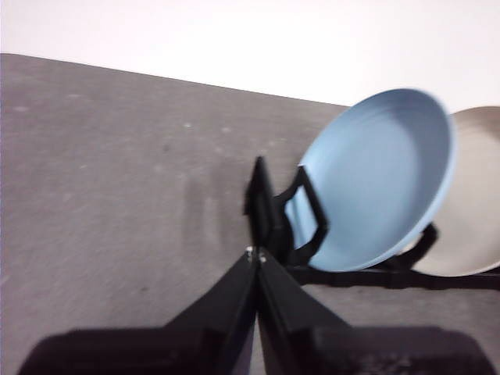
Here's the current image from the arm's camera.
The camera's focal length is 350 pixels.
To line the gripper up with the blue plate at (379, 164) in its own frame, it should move 13.2 cm right and 3.8 cm down.
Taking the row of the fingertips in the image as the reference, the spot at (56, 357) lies below it.
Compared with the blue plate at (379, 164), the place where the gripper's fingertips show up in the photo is lower.
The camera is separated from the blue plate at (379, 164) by 38.1 cm.
